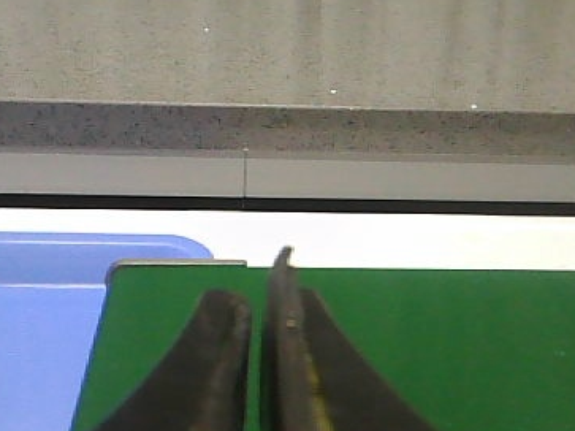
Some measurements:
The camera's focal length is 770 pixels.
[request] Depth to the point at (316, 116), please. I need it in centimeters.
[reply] 59.6
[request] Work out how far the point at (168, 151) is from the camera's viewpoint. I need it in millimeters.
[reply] 611
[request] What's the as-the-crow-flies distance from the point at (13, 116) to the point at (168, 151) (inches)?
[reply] 4.8
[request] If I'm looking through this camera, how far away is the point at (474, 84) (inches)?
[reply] 25.5
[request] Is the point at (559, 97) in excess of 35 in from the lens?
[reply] no
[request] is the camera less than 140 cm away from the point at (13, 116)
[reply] yes
